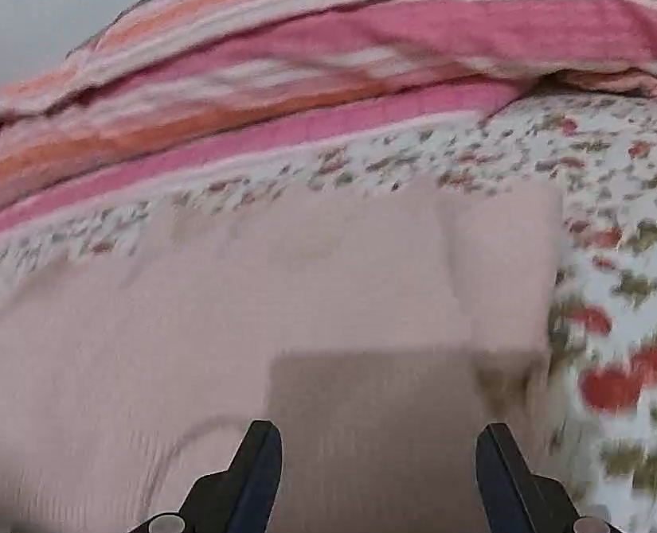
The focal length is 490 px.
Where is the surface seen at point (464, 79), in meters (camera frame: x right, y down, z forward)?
(0.141, -0.203, 0.487)

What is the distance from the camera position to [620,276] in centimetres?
20.0

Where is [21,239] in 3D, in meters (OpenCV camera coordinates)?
(-0.428, -0.046, 0.588)

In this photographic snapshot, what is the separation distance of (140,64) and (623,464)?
2.020 ft

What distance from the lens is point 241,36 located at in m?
0.509

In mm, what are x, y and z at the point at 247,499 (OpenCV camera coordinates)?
(-16, 44, 86)

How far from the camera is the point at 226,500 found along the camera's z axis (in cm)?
8.3

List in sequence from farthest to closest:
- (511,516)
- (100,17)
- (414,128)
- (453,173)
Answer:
(100,17) → (414,128) → (453,173) → (511,516)

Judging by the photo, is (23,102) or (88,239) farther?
(23,102)

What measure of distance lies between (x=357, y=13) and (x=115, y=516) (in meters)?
0.484

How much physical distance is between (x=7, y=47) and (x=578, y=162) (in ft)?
4.072

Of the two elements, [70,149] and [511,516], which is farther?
[70,149]

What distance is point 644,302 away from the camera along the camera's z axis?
18.0 centimetres

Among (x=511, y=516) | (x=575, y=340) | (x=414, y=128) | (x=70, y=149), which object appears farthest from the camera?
(x=70, y=149)

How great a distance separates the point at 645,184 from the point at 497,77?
256mm

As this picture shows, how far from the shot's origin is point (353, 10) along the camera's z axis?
46.8cm

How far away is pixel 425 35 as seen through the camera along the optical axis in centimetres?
44.7

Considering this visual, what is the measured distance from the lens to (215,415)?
0.190 metres

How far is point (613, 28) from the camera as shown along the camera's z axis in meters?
0.391

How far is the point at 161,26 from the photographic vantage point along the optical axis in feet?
1.770

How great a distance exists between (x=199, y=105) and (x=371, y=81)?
205 millimetres

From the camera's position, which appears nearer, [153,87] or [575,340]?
[575,340]

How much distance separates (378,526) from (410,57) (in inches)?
17.78
